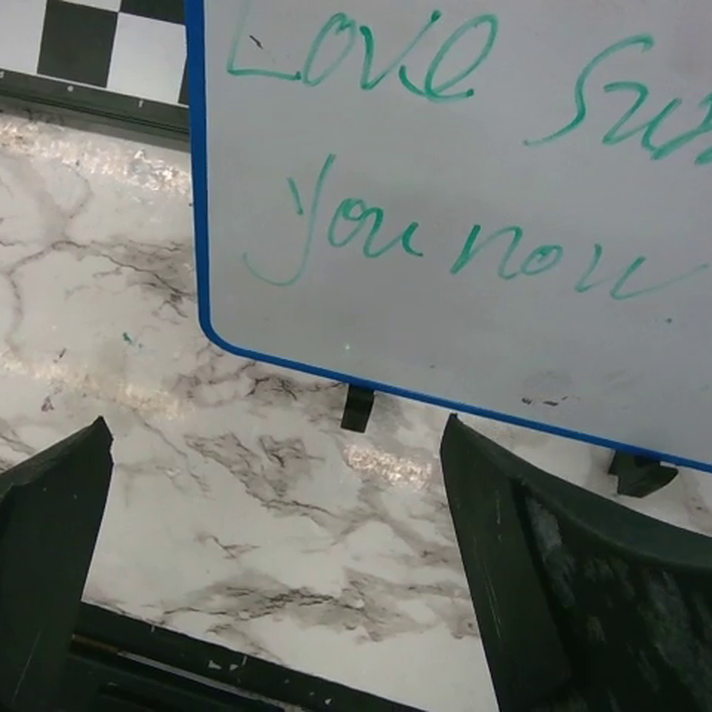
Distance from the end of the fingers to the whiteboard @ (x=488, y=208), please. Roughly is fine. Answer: approx. 0.11 m
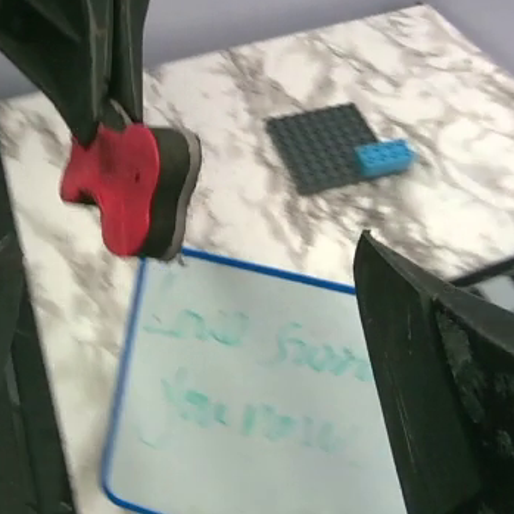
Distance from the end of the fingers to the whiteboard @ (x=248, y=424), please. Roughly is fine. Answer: approx. 0.32 m
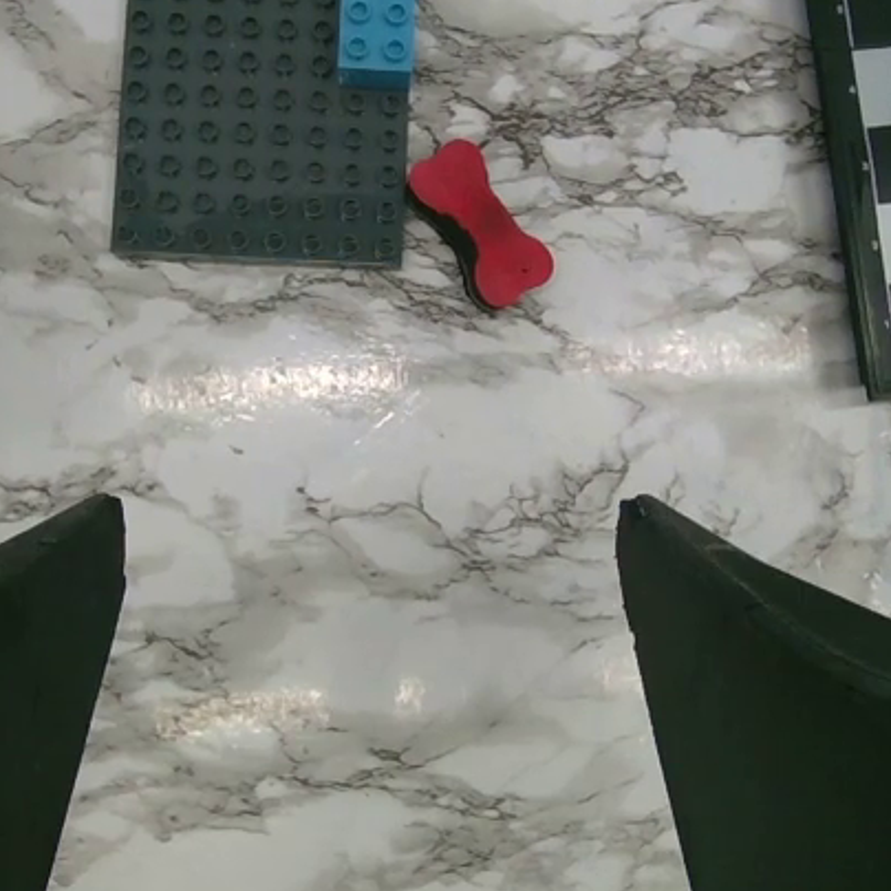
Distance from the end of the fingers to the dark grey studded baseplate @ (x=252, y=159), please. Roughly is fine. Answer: approx. 0.27 m
